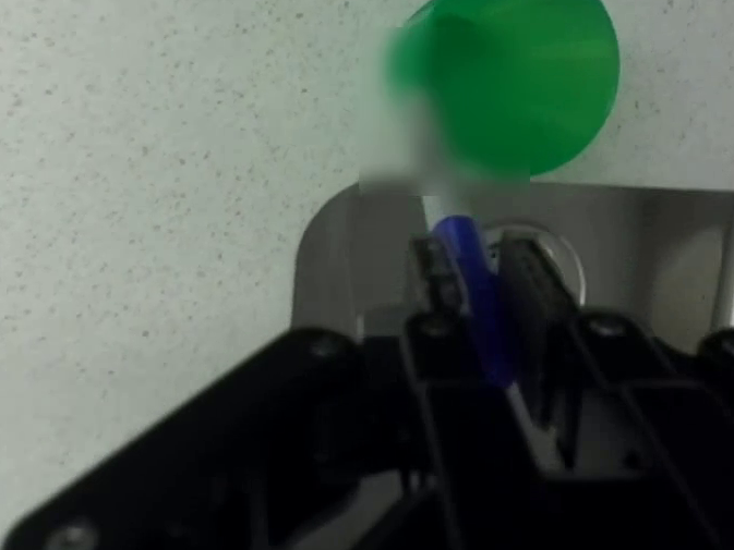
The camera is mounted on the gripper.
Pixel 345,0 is 0 mm above the counter.
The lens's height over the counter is 342 mm.
